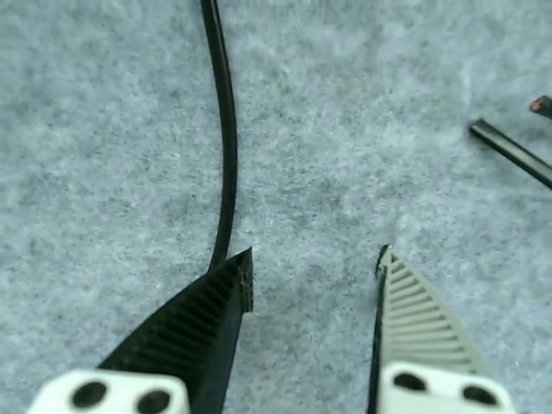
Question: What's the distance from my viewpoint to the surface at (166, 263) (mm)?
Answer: Around 139 millimeters.

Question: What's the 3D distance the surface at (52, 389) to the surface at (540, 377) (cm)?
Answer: Around 17.9 centimeters.

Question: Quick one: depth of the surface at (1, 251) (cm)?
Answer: Around 13.7 centimeters.

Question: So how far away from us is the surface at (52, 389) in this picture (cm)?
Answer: Around 7.1 centimeters.

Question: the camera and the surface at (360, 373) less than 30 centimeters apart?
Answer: Yes.

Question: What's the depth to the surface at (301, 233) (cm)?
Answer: Around 13.5 centimeters.

